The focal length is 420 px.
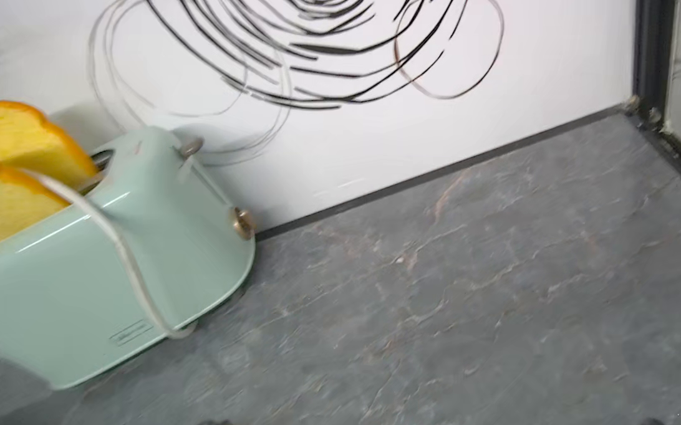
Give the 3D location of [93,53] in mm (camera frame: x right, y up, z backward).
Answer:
(-243, 153, -484)

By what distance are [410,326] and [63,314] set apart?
0.315 metres

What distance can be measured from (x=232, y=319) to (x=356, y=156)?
218 millimetres

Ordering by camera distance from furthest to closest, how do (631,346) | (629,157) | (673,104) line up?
1. (673,104)
2. (629,157)
3. (631,346)

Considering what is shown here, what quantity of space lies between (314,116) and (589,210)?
1.034ft

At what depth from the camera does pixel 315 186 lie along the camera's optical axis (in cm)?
55.8

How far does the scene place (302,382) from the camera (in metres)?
0.387

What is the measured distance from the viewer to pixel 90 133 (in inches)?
21.18

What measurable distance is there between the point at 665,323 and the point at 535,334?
9.4 cm

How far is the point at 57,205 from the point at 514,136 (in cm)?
46.4

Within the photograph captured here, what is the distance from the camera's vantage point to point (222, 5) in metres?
0.439

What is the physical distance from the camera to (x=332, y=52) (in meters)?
0.454

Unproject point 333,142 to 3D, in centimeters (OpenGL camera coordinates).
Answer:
(-0.3, 8.0, -51.9)

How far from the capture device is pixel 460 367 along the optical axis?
324 millimetres

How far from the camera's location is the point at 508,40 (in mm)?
424

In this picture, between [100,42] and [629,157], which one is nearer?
[629,157]

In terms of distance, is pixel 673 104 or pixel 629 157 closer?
pixel 629 157

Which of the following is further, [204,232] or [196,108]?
[196,108]

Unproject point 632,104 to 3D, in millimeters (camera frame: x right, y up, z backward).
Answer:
(343, 119, -429)

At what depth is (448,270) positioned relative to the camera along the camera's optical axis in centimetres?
39.1

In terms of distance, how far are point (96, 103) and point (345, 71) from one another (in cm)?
26.9

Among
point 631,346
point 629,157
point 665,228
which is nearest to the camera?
point 631,346

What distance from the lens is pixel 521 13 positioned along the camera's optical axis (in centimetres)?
40.6
